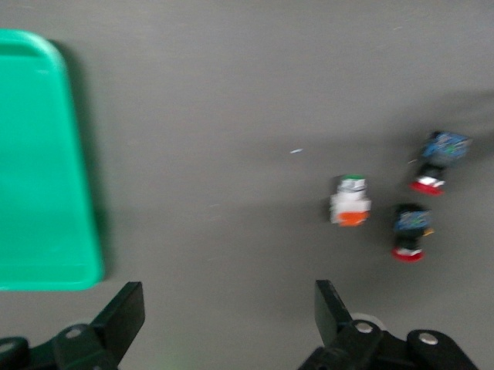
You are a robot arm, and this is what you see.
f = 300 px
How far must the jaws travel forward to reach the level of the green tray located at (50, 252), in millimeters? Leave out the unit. 265
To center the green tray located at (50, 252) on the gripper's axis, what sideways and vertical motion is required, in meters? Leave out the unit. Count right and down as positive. -0.281, 0.055
